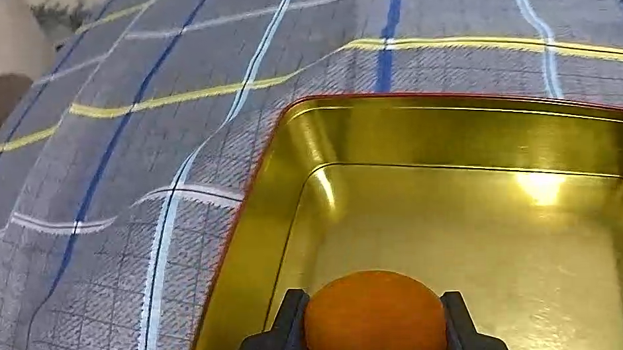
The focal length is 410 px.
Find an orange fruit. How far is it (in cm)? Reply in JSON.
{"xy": [375, 328], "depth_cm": 9.4}
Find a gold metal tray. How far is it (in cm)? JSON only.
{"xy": [569, 221], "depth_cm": 17.1}
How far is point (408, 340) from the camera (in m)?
0.094
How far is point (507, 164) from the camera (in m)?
0.187
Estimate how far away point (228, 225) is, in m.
0.186
